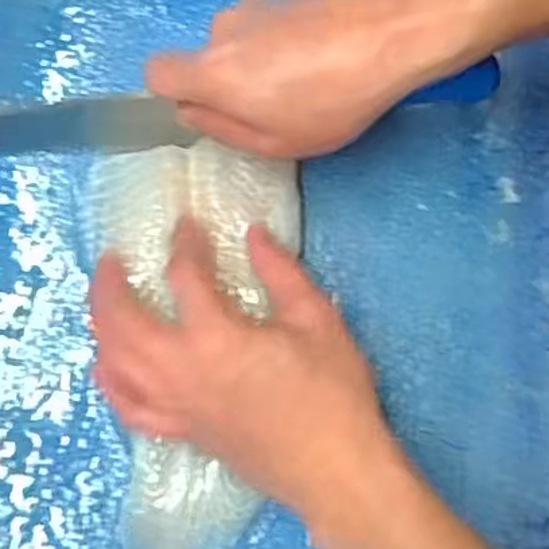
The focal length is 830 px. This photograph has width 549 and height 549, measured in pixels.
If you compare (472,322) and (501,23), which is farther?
(472,322)

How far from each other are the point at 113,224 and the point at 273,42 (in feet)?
0.479

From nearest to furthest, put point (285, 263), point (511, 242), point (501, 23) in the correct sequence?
point (501, 23) < point (285, 263) < point (511, 242)

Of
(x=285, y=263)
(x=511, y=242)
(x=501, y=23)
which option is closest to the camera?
(x=501, y=23)

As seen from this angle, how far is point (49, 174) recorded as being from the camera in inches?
18.11

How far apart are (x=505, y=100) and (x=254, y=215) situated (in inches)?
6.28

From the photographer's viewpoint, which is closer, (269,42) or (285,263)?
(269,42)

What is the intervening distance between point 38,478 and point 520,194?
0.297 meters

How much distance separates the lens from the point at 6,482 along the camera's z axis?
1.438ft

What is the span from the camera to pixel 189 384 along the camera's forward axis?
38.7 centimetres

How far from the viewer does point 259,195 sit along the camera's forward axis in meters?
0.450

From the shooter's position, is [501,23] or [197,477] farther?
[197,477]

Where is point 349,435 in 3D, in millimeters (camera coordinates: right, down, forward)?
(30, 66, 368)

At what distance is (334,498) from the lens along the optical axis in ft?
1.234

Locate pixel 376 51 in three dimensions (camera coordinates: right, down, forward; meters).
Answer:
(0.043, -0.096, 0.350)

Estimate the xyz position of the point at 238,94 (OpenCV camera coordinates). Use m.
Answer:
(-0.016, -0.082, 0.369)

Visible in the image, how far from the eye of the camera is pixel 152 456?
0.438 metres

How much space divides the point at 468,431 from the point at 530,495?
4.1 cm

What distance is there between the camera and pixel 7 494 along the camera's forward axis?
1.435 feet

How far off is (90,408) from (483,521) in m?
0.206

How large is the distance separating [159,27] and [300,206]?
0.138 meters

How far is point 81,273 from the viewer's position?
454 millimetres

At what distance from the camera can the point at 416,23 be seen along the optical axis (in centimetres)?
34.5
